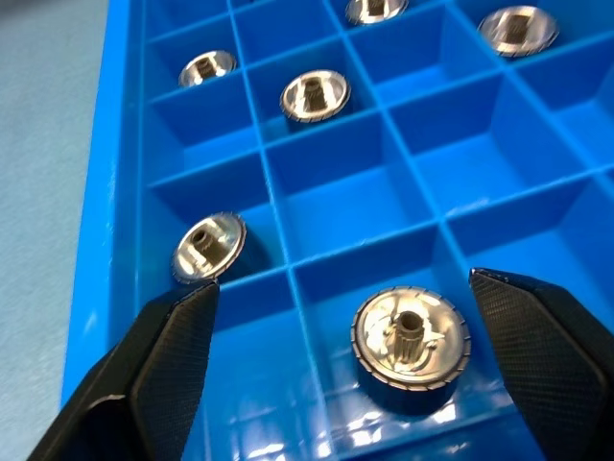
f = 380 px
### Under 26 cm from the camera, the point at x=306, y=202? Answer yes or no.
yes

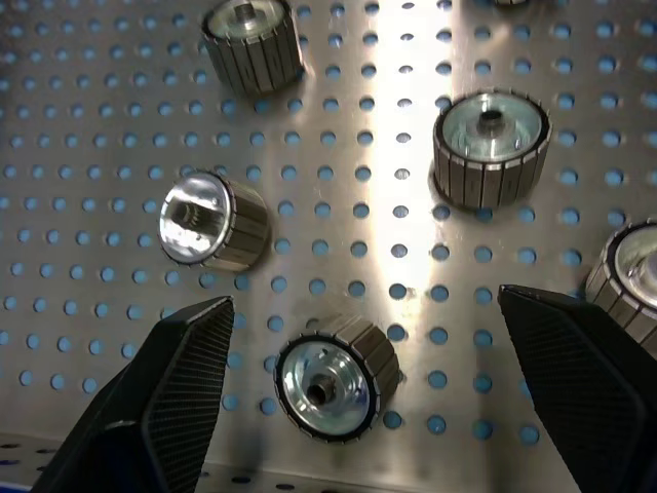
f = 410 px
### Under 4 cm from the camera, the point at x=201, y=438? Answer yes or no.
no

